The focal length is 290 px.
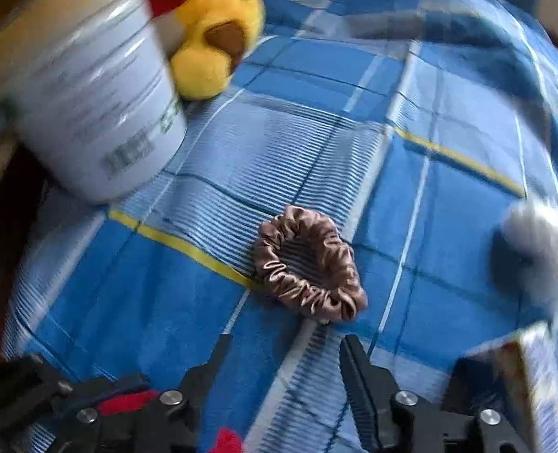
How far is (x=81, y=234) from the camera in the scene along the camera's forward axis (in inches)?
7.32

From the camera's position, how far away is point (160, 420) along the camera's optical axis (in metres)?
0.059

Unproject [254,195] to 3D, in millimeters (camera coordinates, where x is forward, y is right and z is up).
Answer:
(190, -16, 20)

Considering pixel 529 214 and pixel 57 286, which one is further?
pixel 57 286

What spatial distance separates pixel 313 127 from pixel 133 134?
0.134 m

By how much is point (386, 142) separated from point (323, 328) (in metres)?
0.145

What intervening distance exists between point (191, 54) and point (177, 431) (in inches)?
9.67

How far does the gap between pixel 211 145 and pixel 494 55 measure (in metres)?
0.354

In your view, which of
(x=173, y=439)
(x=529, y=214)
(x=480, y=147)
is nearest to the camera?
(x=173, y=439)

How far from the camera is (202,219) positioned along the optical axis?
7.23 inches

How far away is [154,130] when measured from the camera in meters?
0.198

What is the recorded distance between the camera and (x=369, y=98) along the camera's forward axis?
23.3cm

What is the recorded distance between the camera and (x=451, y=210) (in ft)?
0.585

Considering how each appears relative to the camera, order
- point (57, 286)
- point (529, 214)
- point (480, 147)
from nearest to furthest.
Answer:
point (529, 214)
point (57, 286)
point (480, 147)

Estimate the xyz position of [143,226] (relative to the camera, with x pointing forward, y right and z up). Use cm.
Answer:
(18.4, -9.2, 0.2)

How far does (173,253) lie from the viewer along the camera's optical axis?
0.173 meters

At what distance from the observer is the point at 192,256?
171 mm

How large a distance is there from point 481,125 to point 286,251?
0.736 feet

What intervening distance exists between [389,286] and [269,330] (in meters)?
0.072

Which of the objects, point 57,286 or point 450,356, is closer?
point 450,356

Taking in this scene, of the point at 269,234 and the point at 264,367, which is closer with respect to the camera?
the point at 264,367

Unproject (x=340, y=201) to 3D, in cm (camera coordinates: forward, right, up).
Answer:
(18.4, 3.9, 1.7)

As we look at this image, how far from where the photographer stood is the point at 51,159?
15.8cm
